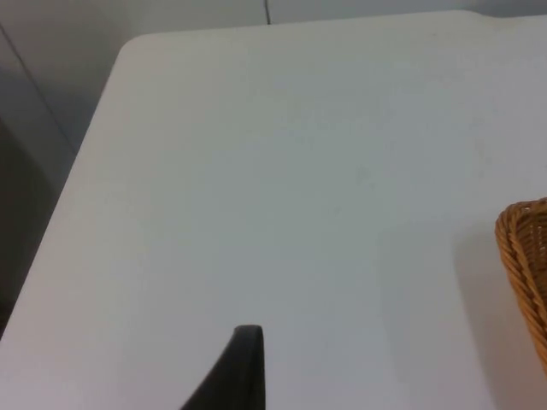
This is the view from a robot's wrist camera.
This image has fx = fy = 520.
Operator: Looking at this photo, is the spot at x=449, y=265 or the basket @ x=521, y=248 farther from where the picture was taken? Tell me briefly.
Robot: the spot at x=449, y=265
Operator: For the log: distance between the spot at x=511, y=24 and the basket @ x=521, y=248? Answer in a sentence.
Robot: That's roughly 44.5 cm.
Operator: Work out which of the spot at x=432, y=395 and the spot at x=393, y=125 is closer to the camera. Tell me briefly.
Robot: The spot at x=432, y=395, it seems.
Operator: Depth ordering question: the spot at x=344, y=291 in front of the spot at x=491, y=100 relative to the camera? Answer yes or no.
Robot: yes
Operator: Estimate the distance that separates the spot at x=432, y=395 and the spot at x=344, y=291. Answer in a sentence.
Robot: They're about 11.1 cm apart.
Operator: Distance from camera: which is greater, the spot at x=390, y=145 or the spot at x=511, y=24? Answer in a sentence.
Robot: The spot at x=511, y=24 is the more distant one.
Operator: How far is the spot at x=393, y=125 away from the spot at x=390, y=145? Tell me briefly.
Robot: roughly 3.5 cm
